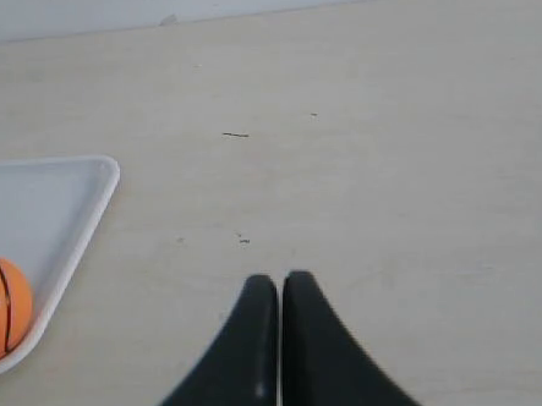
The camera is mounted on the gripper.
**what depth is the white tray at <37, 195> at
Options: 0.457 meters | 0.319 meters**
0.457 meters

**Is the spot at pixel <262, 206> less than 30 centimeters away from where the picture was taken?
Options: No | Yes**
No

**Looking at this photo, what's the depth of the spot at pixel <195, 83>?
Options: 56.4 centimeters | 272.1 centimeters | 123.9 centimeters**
56.4 centimeters

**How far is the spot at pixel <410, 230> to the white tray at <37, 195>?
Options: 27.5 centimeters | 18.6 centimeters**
27.5 centimeters

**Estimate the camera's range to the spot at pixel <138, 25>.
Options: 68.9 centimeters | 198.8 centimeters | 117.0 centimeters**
68.9 centimeters

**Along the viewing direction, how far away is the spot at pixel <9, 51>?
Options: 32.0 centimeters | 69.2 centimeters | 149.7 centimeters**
69.2 centimeters

